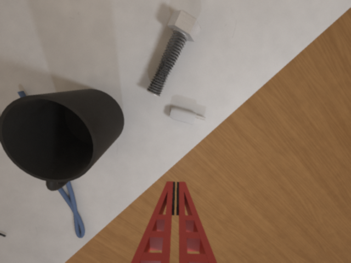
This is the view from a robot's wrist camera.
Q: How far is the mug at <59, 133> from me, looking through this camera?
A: 8.2in
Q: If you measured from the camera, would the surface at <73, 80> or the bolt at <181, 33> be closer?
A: the bolt at <181, 33>
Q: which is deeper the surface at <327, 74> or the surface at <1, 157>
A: the surface at <327, 74>
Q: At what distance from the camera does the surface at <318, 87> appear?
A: 34.8in
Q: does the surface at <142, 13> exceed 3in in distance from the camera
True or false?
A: true
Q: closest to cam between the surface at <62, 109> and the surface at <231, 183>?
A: the surface at <62, 109>
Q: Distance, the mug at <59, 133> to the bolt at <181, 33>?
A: 7.7in
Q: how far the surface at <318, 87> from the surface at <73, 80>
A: 45.5in
